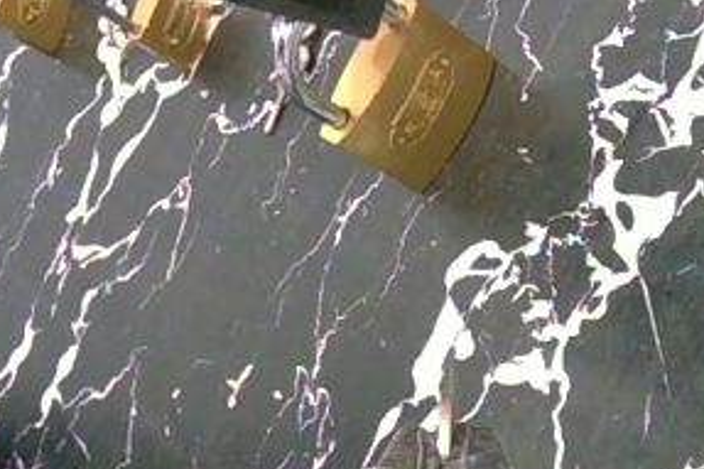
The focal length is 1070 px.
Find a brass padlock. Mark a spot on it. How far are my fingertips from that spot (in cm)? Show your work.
Where the fingertips would meet: at (446, 449), depth ≈ 14.9 cm
Brass padlock: at (172, 28), depth ≈ 40.9 cm
Forward = object depth - fingertip depth = 40.9 - 14.9 = 26.0 cm
Right of the fingertips ≈ -11.9 cm
Down from the fingertips ≈ -13.1 cm
Distance = √(forward² + right² + down²) = √(26.0² + (-11.9)² + (-13.1)²) = 31.5 cm
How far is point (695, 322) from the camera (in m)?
0.267
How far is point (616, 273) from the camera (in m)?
0.284
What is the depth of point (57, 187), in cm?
45.3
